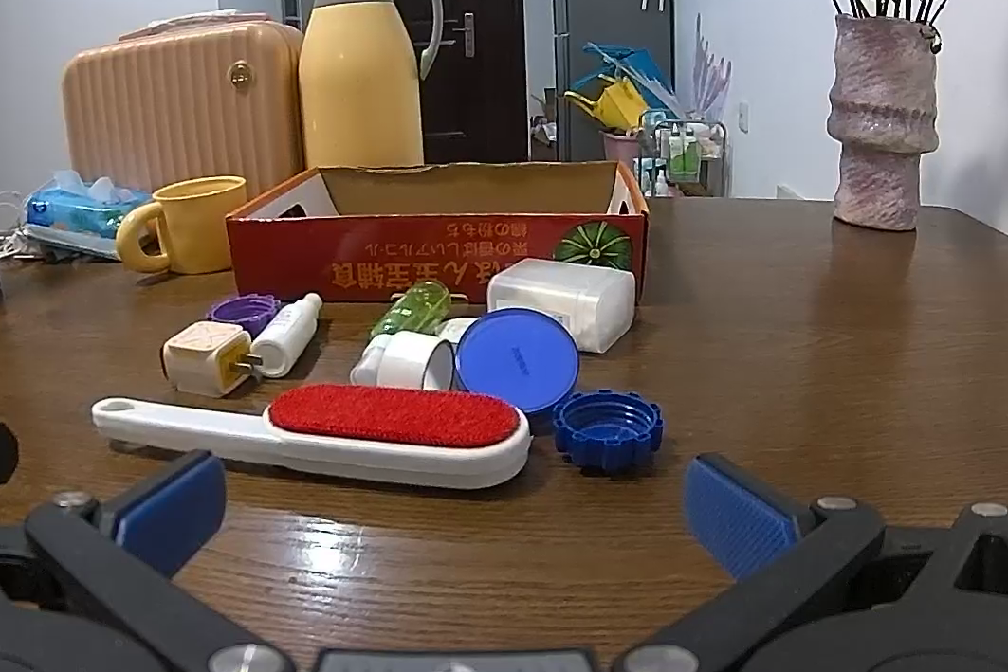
If you edit the photo so the blue round lid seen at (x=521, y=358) and the small white bottle seen at (x=284, y=341) trade places, would the small white bottle seen at (x=284, y=341) then be on the right or left of the blue round lid?
[A] right [B] left
[A]
Would the red cardboard box seen at (x=341, y=234) get closer to the centre if the camera's view shifted right?
[A] yes [B] no
[B]
To slide the small white bottle seen at (x=284, y=341) away from the blue round lid, which way do I push it, right or left, from the camera's view?
[A] left [B] right
[A]
